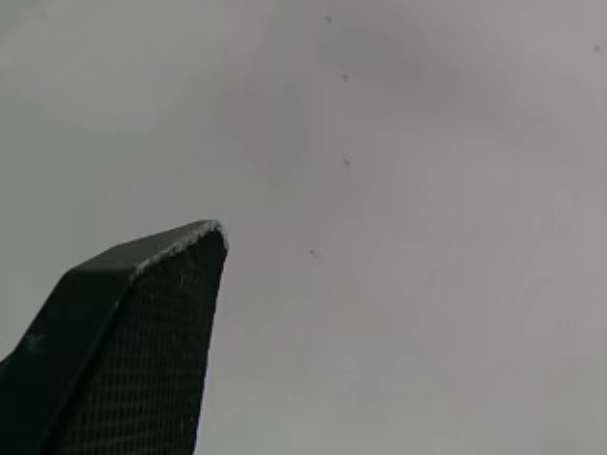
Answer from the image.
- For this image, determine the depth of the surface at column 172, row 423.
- 0.08 meters
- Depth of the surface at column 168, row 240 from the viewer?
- 0.09 meters
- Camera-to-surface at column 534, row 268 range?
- 0.21 meters
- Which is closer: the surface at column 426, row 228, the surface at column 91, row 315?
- The surface at column 91, row 315
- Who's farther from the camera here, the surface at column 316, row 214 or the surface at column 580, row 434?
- The surface at column 316, row 214
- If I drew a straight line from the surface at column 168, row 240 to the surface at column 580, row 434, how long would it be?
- 0.14 meters
